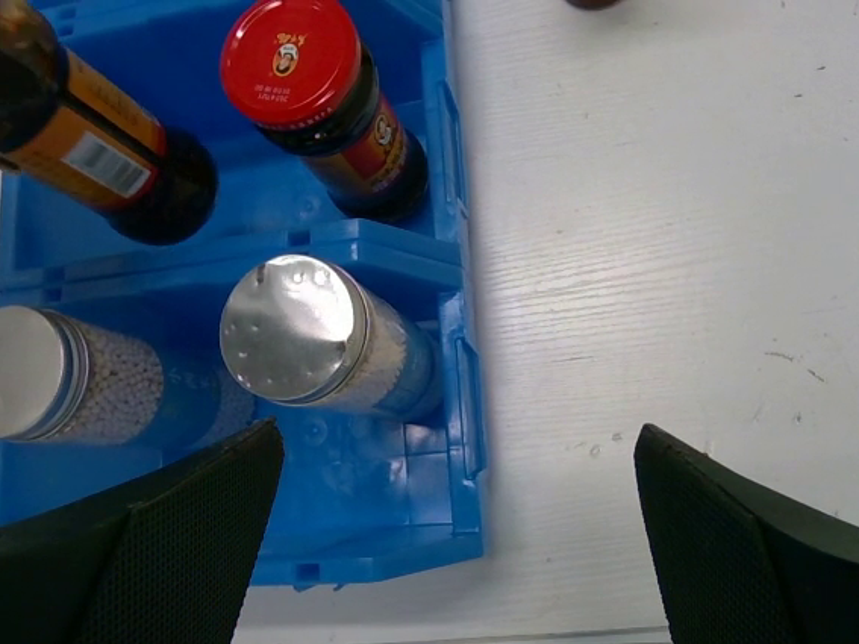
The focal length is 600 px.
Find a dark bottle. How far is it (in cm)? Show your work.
Location: (73, 132)
Opposite edges: (44, 182), (118, 90)
Size in pixels = √((118 − 44)² + (182 − 90)²) = 118 px
True size ≈ 5.3 cm
Depth = focal length × true size / size in pixels = 600 × 5.3 / 118 = 26.9 cm
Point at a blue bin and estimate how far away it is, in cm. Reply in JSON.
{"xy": [379, 500], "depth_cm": 36.3}
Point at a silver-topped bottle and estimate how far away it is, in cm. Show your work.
Location: (308, 340)
Opposite edges: (325, 406), (343, 270)
Size in pixels = √((343 − 325)² + (406 − 270)²) = 137 px
True size ≈ 5.4 cm
Depth = focal length × true size / size in pixels = 600 × 5.4 / 137 = 23.6 cm
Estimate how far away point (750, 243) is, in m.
0.35
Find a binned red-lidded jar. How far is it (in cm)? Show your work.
Location: (297, 71)
Opposite edges: (289, 152), (374, 67)
Size in pixels = √((374 − 289)² + (152 − 67)²) = 120 px
True size ≈ 5.6 cm
Depth = focal length × true size / size in pixels = 600 × 5.6 / 120 = 28.0 cm
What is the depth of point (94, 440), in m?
0.28
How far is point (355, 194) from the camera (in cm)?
34.1
